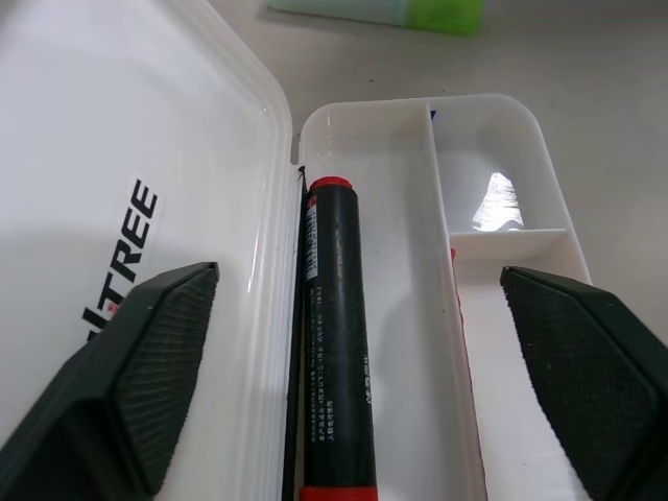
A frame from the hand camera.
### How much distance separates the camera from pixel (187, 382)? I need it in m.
Roughly 0.081 m from the viewpoint.

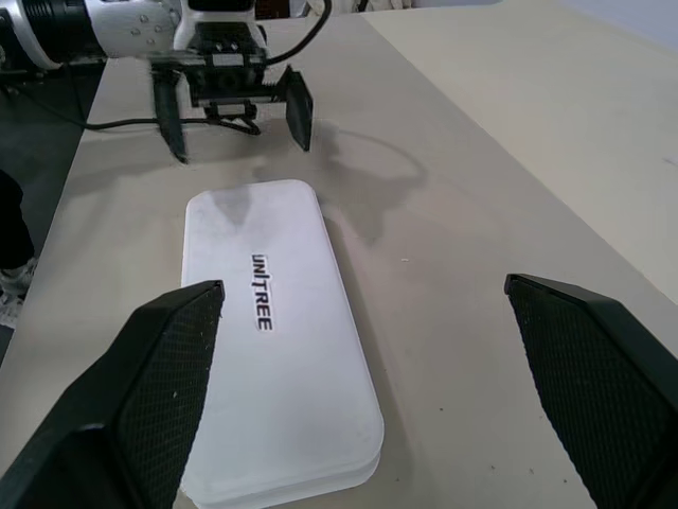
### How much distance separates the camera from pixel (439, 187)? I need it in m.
Roughly 0.329 m from the viewpoint.

